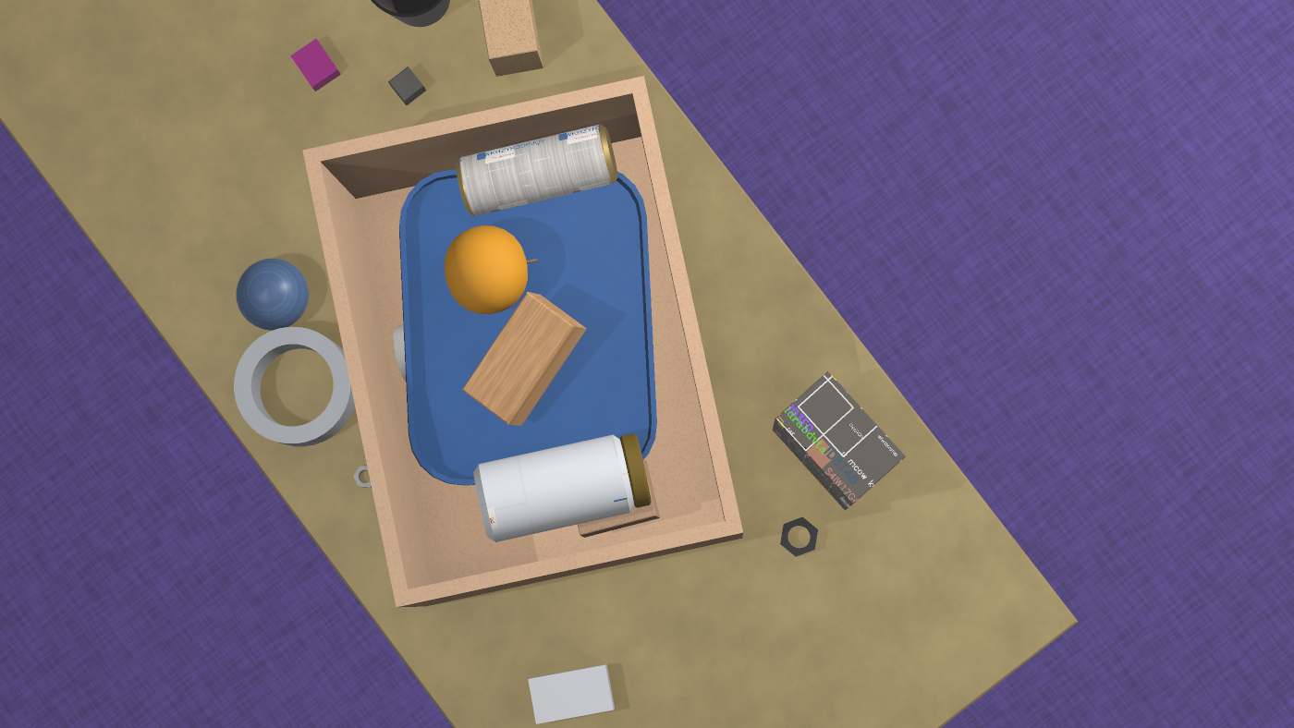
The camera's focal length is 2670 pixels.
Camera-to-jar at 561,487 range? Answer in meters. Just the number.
2.28
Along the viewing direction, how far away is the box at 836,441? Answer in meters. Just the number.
2.32
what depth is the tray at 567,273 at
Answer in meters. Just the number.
2.38
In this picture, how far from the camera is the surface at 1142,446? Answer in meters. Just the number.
3.17
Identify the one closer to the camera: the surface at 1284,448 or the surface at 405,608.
surface at 405,608
